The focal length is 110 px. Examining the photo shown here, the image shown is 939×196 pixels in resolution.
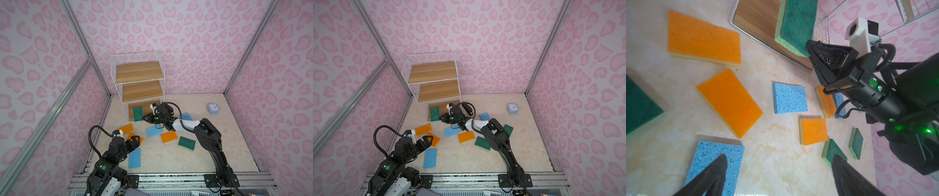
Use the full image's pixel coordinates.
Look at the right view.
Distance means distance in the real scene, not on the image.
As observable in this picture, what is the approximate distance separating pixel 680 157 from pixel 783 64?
0.299 metres

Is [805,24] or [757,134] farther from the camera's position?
[757,134]

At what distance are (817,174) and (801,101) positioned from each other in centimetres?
21.3

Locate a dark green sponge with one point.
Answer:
(795, 25)

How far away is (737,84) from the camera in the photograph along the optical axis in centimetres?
22.4

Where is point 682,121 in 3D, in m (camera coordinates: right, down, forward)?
(-0.155, 0.035, 0.176)

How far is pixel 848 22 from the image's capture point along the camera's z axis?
0.520 metres

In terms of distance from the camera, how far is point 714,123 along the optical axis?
0.665 feet

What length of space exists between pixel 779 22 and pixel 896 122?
256mm

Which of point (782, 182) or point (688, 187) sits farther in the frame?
point (782, 182)

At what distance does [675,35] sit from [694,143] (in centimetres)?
16.6

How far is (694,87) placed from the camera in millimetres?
195

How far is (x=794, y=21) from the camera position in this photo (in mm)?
178

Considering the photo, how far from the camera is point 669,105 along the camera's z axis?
0.561 ft

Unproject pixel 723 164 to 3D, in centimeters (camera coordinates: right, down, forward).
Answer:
(-4.4, 5.1, 8.9)

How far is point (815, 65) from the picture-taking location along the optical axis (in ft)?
0.678

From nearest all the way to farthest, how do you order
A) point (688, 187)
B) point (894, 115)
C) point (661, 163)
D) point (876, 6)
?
1. point (688, 187)
2. point (661, 163)
3. point (894, 115)
4. point (876, 6)

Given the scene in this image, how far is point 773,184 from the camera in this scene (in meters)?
0.245
